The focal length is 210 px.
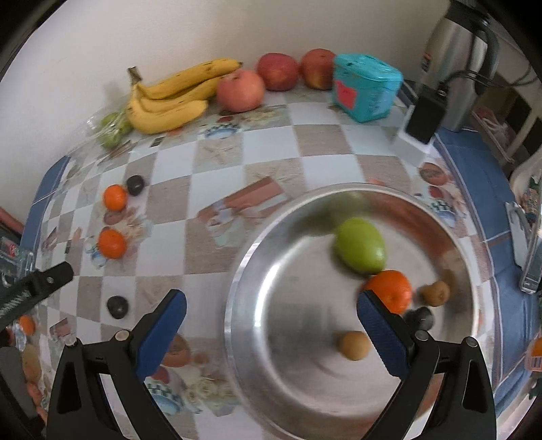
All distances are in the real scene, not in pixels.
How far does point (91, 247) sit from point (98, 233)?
2.4 cm

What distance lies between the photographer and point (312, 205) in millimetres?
173

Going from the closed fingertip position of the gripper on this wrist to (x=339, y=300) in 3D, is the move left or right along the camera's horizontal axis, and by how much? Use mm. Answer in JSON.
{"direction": "right", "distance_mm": 59}

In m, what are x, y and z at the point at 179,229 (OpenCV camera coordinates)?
(-0.099, -0.003, 0.212)

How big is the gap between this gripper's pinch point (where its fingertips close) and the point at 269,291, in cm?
4.8

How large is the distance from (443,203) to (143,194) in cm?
38.9

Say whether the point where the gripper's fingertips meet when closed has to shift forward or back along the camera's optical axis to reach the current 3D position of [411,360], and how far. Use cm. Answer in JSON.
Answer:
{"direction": "back", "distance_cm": 7.6}

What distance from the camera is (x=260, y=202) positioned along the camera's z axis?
0.697ft

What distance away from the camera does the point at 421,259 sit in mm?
166

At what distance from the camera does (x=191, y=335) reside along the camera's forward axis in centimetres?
16.8

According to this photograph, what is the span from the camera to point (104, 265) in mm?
208

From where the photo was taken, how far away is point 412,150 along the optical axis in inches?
7.88

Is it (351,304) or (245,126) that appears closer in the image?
(351,304)

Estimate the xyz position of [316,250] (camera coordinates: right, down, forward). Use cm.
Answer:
(4.2, 1.6, 18.5)

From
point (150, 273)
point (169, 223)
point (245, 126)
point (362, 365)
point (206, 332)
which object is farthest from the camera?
point (245, 126)

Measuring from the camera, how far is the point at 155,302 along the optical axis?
0.184 meters

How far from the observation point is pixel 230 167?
23.5cm

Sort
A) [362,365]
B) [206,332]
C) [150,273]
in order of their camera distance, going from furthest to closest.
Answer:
[150,273]
[206,332]
[362,365]

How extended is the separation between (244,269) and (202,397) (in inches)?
5.35

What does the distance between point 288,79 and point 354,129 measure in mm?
140

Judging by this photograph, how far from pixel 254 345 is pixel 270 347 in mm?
14

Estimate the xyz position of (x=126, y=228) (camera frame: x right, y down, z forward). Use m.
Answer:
(-0.187, -0.006, 0.225)

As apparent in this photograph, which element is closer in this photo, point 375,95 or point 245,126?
point 375,95

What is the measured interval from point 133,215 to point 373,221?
284 millimetres

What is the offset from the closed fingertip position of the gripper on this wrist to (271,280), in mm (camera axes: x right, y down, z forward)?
(0, 5, 48)

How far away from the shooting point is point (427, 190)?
0.197 metres
